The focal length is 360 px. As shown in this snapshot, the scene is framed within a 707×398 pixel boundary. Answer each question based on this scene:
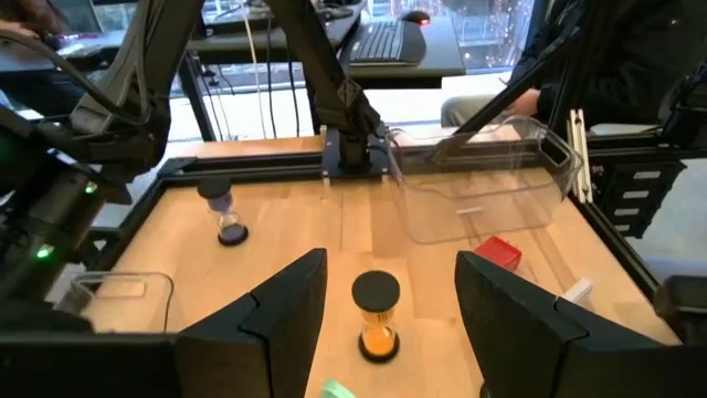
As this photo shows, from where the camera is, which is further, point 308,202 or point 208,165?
point 208,165

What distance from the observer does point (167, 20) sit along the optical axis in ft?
1.057

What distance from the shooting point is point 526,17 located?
3068 mm

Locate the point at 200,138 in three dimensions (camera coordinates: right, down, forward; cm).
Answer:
(-117.3, -47.9, 267.0)

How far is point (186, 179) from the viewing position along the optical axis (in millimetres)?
670

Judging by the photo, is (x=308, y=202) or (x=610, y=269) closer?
(x=610, y=269)

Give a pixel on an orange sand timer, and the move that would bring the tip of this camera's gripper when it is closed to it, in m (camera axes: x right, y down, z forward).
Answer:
(377,321), offset (0.010, 0.095, 0.235)

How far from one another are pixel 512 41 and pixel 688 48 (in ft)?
8.430

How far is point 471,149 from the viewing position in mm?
634

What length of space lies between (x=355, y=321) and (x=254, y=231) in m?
0.232

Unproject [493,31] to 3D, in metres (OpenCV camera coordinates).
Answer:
(1.207, -1.514, 3.143)

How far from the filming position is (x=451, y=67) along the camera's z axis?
91.4cm

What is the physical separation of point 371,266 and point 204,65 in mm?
864

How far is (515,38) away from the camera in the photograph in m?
3.171

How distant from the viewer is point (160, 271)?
511mm

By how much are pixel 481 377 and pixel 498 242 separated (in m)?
0.180

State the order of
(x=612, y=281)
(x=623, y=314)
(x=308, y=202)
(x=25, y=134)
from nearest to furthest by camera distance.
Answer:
(x=25, y=134) → (x=623, y=314) → (x=612, y=281) → (x=308, y=202)

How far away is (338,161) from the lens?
2.210 ft
